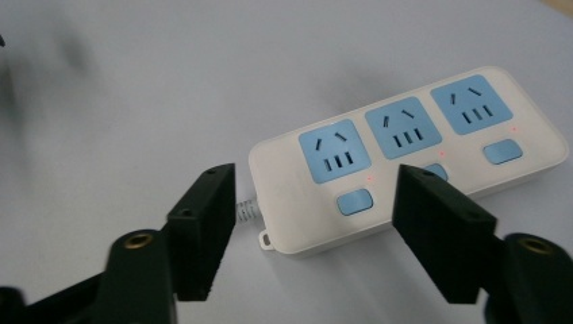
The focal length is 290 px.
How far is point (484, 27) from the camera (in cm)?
22.3
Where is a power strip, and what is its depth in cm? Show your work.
Location: (464, 128)
Opposite edges: (259, 207), (539, 111)
Apparent size = √((539 − 259)² + (207 − 111)²) = 296 px
Actual size ≈ 16.6 cm
Distance from the camera = focal length × actual size ÷ apparent size = 290 × 16.6 ÷ 296 = 16.3 cm
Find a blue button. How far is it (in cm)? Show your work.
Location: (354, 201)
Opposite edges: (338, 207), (370, 196)
Apparent size = √((370 − 338)² + (207 − 196)²) = 34 px
Actual size ≈ 1.8 cm
Distance from the camera = focal length × actual size ÷ apparent size = 290 × 1.8 ÷ 34 = 15.4 cm
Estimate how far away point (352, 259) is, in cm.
17.1
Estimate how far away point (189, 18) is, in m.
0.283
